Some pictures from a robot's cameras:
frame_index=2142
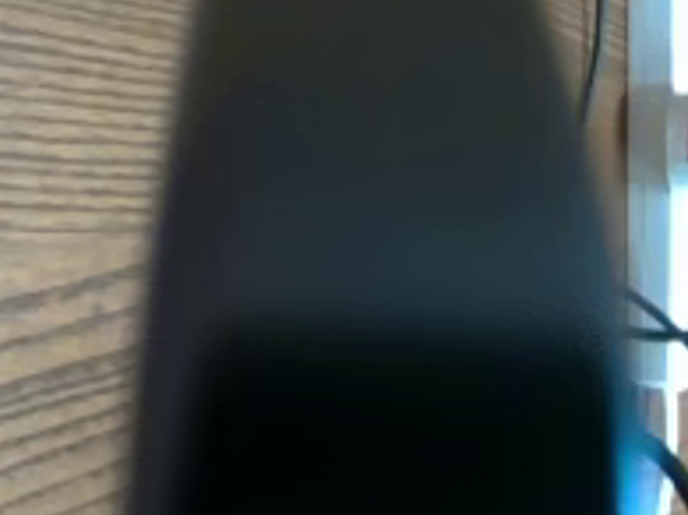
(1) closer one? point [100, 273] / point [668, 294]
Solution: I'd say point [100, 273].
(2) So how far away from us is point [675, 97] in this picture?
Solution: The camera is 570 mm from point [675, 97].
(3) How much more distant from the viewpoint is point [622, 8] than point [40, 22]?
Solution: Close to 288 mm.
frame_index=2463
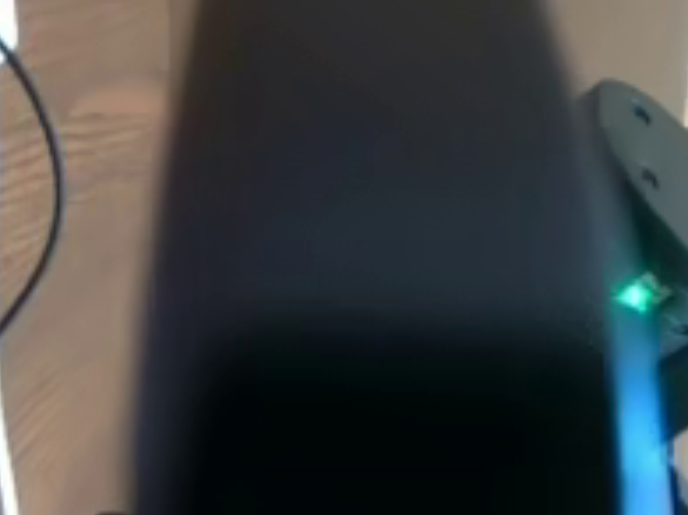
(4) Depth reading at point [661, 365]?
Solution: It's about 249 mm away.
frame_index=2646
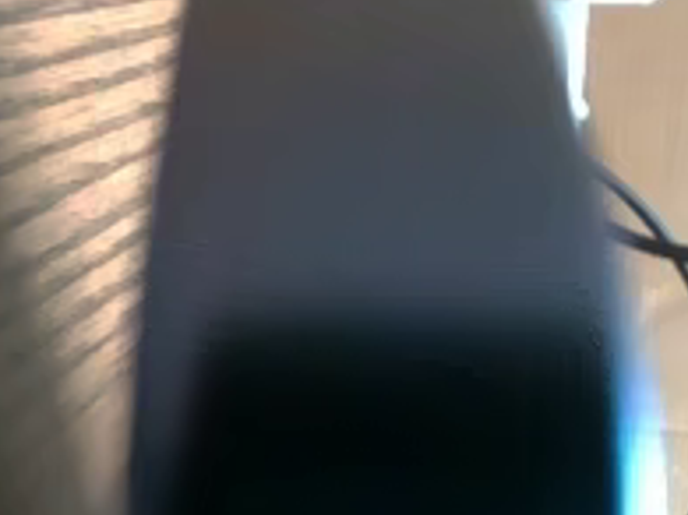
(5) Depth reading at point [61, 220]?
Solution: Its depth is about 112 mm.
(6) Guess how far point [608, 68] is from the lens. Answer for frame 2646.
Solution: Roughly 891 mm from the viewpoint.
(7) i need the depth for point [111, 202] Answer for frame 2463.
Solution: It's 818 mm away.
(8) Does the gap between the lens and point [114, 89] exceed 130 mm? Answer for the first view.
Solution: Yes
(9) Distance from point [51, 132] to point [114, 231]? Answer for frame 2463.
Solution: They're about 155 mm apart.
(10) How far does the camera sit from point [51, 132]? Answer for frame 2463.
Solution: Roughly 684 mm from the viewpoint.
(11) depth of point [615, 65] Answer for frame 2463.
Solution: 929 mm.
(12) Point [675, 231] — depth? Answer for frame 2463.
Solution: Depth: 237 mm.
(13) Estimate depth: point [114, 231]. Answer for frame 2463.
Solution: That's 829 mm.
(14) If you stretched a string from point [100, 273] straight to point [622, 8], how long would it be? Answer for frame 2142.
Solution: I'd say 358 mm.
